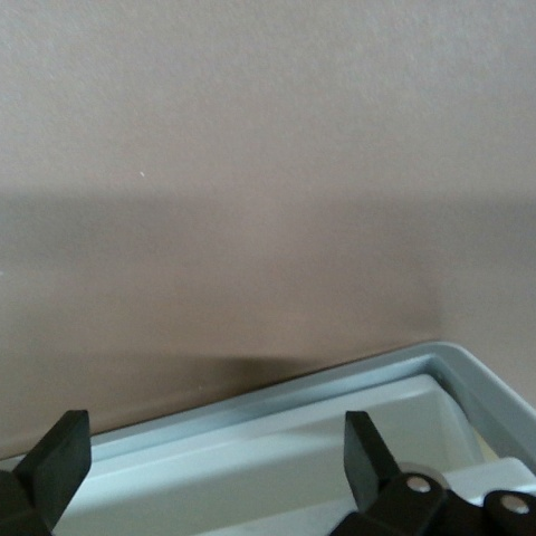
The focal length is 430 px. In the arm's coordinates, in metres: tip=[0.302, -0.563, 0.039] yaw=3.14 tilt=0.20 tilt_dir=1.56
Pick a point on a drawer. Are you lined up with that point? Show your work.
Drawer: at (465, 374)
Going straight down, the gripper lands at: (223, 372)
Error right in the picture ≈ 0.102 m
Error up in the picture ≈ 0.013 m
Picture right, in the arm's axes = (cos(yaw), sin(yaw)) = (cos(3.14), sin(3.14)) = (-1.000, 0.002)
Picture up, in the arm's axes = (-sin(yaw), cos(yaw)) = (-0.002, -1.000)
Move = error right × picture right + error up × picture up = 0.102 × (-1.000, 0.002) + 0.013 × (-0.002, -1.000) = (-0.102, -0.013) m
New position = tip + move = (0.302, -0.563) + (-0.102, -0.013) = (0.200, -0.576) m
Length of the move = √((-0.102)² + (-0.013)²) = 0.103 m
Lined up (within 0.02 m)? 0.103 ≥ 0.02, so no
